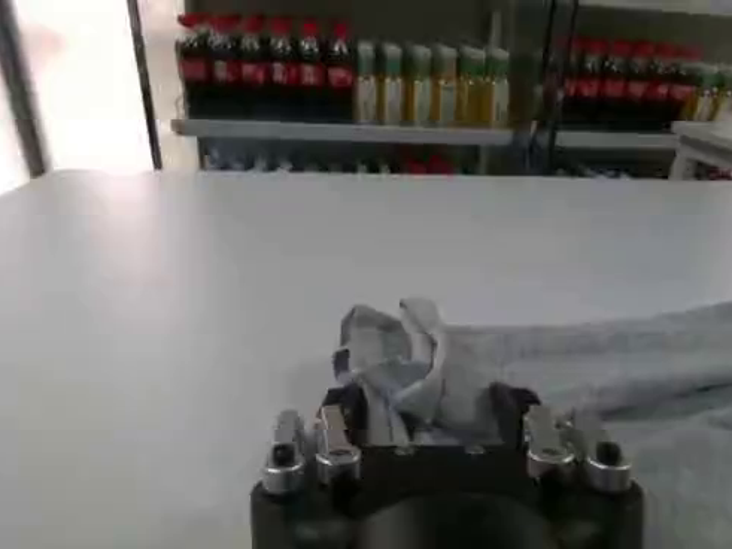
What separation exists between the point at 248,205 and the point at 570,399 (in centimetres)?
36.0

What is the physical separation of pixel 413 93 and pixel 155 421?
1.223 meters

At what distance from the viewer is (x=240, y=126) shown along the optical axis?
126.4cm

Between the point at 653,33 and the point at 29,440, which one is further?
the point at 653,33

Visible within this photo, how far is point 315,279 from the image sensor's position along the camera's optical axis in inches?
13.60

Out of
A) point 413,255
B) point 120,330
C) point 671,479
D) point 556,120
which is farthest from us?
point 556,120

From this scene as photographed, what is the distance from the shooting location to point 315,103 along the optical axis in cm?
130.2

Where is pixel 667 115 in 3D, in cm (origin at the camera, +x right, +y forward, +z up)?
(88.2, 137.7, 46.6)

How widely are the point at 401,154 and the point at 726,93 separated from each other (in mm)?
961

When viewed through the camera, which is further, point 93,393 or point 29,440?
point 93,393

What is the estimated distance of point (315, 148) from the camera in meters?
1.536

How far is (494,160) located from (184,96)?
0.887 m

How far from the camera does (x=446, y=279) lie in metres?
0.352

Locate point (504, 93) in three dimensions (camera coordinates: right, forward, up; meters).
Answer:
(0.375, 1.305, 0.488)

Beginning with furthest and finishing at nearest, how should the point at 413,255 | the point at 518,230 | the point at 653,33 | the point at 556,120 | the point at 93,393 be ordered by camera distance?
the point at 653,33 > the point at 556,120 > the point at 518,230 > the point at 413,255 > the point at 93,393

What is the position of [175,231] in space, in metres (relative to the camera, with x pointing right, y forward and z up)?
(-0.155, 0.415, 0.035)

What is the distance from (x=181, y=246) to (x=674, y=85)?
1480 millimetres

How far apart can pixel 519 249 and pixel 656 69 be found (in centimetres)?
126.5

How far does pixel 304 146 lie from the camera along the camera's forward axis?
1.525 metres

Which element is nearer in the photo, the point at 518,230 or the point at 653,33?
the point at 518,230

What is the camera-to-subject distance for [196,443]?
208 mm

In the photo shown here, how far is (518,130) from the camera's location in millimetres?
1312

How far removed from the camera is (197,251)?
15.08 inches
